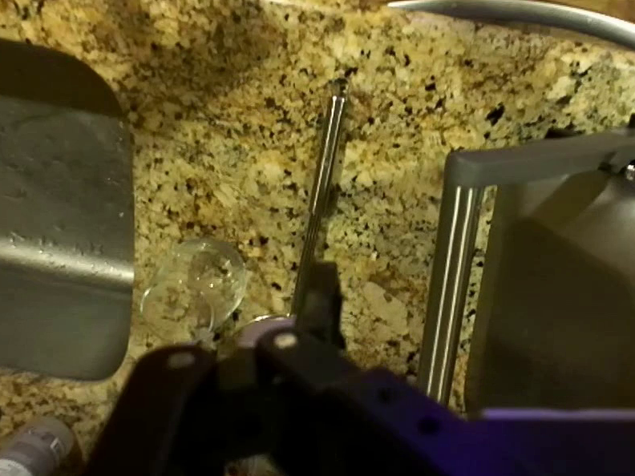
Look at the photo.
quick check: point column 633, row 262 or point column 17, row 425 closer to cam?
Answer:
point column 633, row 262
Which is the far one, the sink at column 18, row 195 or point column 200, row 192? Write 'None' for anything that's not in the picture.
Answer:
sink at column 18, row 195
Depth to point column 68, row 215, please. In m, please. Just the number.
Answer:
0.948
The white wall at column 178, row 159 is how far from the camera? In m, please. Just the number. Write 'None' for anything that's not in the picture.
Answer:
None
